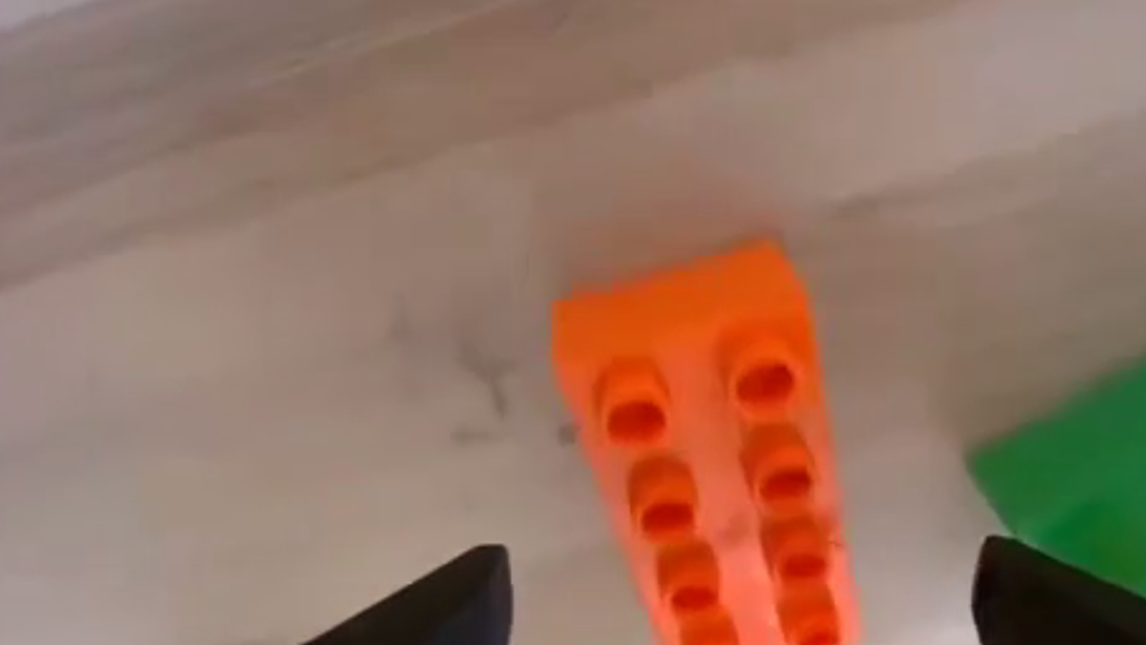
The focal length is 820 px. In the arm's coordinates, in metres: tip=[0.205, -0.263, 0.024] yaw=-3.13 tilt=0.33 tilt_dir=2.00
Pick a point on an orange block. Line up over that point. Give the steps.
Orange block: pixel (712, 454)
Where the gripper would land: (705, 478)
Offset right in the picture ≈ 0.001 m
Offset up in the picture ≈ 0.004 m
Picture right, in the arm's axes = (cos(yaw), sin(yaw)) = (cos(-3.13), sin(-3.13)) = (-1.000, -0.012)
Picture up, in the arm's axes = (-sin(yaw), cos(yaw)) = (0.012, -1.000)
Move = offset right * picture right + offset up * picture up = 0.001 * (-1.000, -0.012) + 0.004 * (0.012, -1.000) = (-0.001, -0.004) m
Target = tip + move = (0.205, -0.263) + (-0.001, -0.004) = (0.204, -0.267) m
Length of the move = sqrt((-0.001)^2 + (-0.004)^2) = 0.004 m
Lined up to begin with (within 0.02 m)? 0.004 < 0.02, so yes
